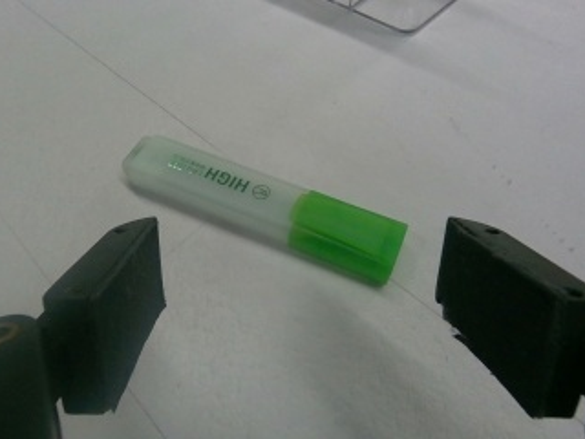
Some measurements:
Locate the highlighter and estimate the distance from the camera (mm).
(267, 209), 154 mm

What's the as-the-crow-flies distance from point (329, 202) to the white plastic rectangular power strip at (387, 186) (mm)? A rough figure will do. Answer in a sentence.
I can't spot any white plastic rectangular power strip.

